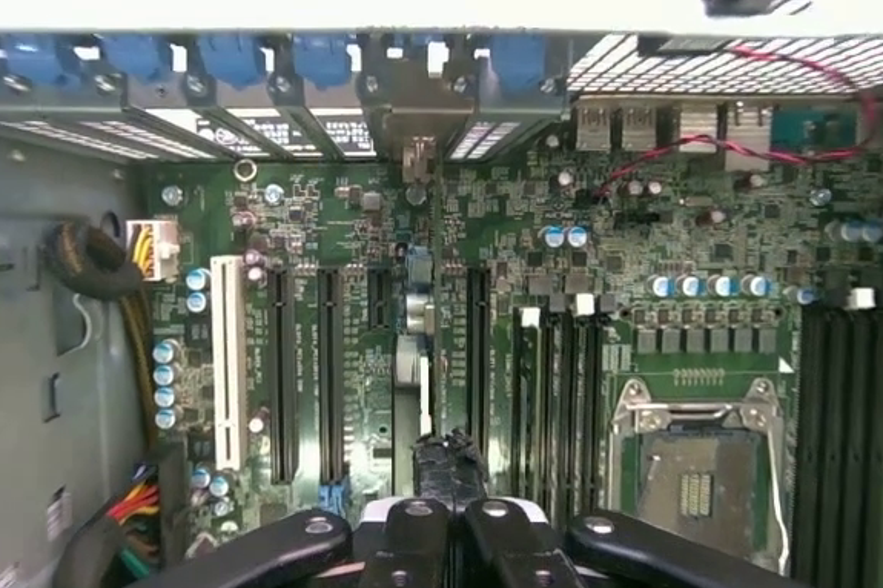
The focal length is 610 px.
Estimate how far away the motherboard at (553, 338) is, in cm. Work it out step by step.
Physical span: about 27.5 cm
Edges: (155, 325), (803, 347)
Span in the image = sqrt((803 - 155)^2 + (347 - 325)^2) = 648 px
Distance from the camera = focal length * physical span / span in the image = 610 * 27.5 / 648 = 25.9 cm
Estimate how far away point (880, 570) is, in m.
0.264
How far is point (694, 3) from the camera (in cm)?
10.0
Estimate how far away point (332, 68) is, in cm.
13.0
